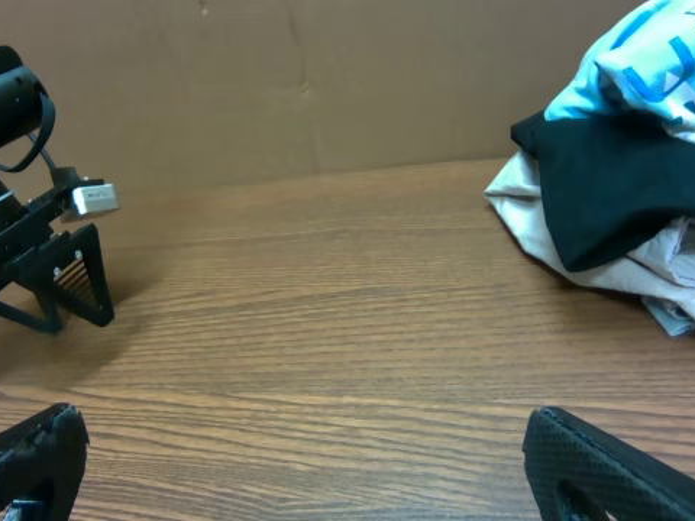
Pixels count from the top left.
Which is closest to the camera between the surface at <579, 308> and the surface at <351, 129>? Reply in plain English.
The surface at <579, 308> is the nearer one.
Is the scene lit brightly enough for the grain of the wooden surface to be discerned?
Yes, the grain is clearly visible.
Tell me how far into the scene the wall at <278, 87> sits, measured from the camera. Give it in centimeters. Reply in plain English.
About 56.9 centimeters.
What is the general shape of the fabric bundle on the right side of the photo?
An irregular, crumpled heap.
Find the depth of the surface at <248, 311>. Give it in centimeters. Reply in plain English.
I'd say 40.7 centimeters.
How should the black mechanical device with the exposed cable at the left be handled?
Carefully, without pulling the cable.
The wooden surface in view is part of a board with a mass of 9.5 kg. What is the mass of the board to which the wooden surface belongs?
The board has a mass of 9.5 kg.
